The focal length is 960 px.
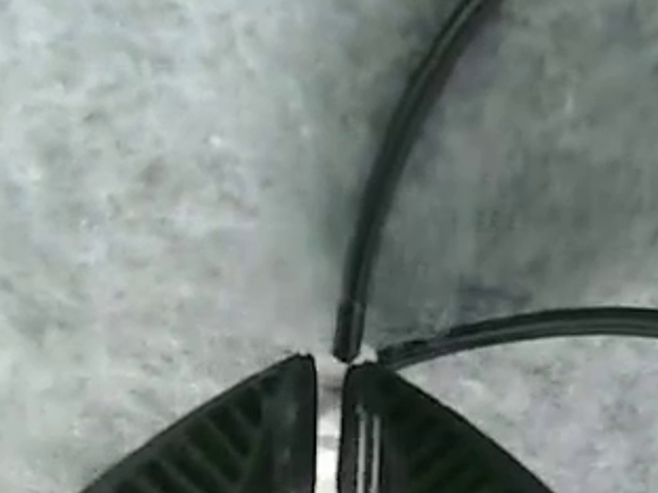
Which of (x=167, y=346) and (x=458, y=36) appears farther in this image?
(x=167, y=346)

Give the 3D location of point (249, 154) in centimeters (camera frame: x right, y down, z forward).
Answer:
(-1.0, -1.2, 12.3)

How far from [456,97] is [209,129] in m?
0.03

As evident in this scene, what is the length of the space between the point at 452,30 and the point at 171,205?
0.04 m

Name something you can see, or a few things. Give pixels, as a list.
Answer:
- black cord (642, 323)

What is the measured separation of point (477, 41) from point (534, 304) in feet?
0.13

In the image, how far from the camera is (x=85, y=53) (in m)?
0.12

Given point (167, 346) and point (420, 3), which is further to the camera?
point (167, 346)

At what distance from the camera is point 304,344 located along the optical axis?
0.14m

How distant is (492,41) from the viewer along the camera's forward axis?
0.373ft

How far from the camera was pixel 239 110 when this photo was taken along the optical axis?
120 millimetres

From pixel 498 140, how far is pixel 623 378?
4.3 centimetres

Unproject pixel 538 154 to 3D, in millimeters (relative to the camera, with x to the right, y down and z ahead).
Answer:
(27, -12, 121)

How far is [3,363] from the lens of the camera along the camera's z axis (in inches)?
5.59

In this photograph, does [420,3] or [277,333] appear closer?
[420,3]

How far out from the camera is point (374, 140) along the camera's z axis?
121mm

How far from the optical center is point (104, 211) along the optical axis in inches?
5.04

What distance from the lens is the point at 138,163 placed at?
0.407ft
